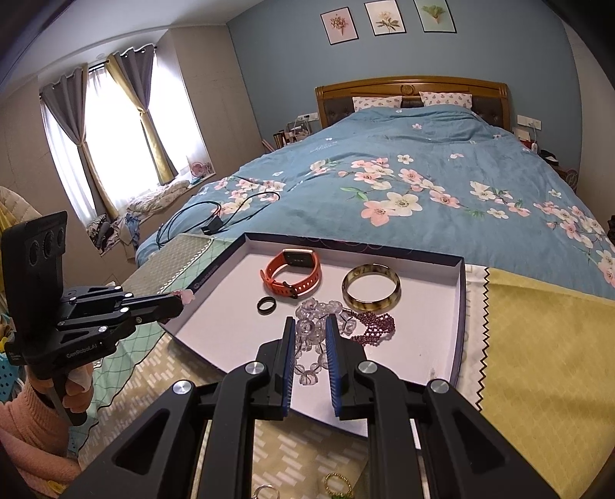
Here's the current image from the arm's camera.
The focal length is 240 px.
From the image, the width of the orange watch near (x=306, y=258) is estimated at 6.8cm.
The 3D distance between the orange watch near (x=306, y=258) and the tray near (x=223, y=326) comes to 12.8cm.
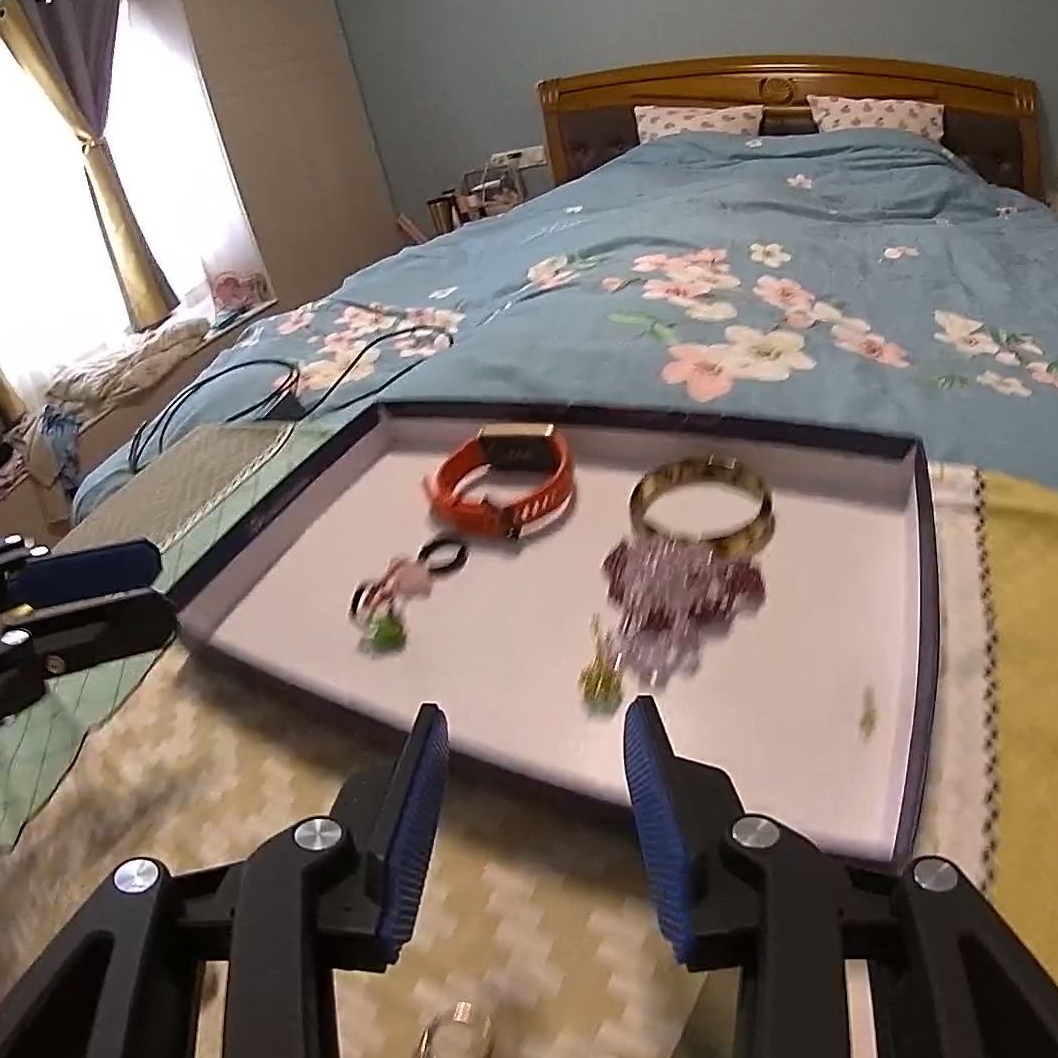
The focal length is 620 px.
The 3D distance between the orange watch near (x=515, y=448) and the tray near (x=809, y=700) comes to 18.6cm.
